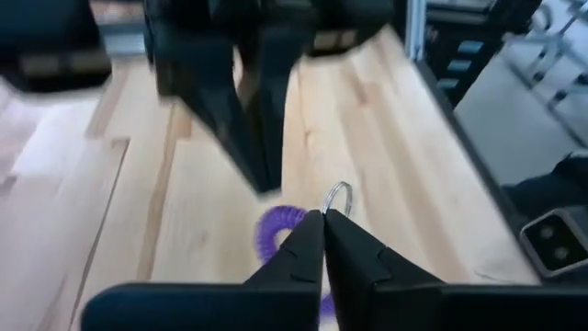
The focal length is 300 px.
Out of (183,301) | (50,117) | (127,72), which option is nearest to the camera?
(183,301)

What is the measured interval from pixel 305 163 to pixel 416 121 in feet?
0.524

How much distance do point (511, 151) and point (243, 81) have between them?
2055mm

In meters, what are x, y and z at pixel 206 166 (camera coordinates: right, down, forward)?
(-0.085, -0.002, 0.281)

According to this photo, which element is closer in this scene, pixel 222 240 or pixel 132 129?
pixel 222 240

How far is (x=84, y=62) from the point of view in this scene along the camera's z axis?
0.125m

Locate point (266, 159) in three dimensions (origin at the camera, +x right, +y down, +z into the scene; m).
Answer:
(-0.014, -0.004, 0.139)

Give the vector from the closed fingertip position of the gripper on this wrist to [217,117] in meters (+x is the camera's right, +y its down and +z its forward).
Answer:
(-0.045, -0.041, 0.020)

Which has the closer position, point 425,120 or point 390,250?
point 390,250

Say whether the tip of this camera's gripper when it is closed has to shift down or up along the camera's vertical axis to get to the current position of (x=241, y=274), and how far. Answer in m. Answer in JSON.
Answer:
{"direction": "down", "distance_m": 0.060}

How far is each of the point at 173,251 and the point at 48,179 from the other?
131mm

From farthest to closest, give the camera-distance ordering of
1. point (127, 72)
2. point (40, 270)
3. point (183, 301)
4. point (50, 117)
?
point (127, 72) → point (50, 117) → point (40, 270) → point (183, 301)

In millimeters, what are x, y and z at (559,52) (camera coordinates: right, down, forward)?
(2054, -906, 2306)

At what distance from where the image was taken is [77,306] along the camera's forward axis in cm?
19.7

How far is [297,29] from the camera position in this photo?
0.448 ft

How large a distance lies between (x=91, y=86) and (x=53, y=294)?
149 millimetres

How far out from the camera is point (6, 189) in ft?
0.790

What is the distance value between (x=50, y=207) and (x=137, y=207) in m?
0.066

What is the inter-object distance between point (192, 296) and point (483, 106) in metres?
2.364

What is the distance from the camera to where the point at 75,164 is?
10.41 inches

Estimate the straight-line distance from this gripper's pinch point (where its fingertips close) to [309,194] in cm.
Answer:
16.7

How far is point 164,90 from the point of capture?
147mm

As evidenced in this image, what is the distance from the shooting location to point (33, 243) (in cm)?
21.8

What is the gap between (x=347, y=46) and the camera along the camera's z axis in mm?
188

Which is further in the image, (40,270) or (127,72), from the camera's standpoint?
(127,72)

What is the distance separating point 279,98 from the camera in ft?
0.464

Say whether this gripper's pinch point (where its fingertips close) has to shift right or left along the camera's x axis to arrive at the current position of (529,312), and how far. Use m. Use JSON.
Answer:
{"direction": "right", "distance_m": 0.018}
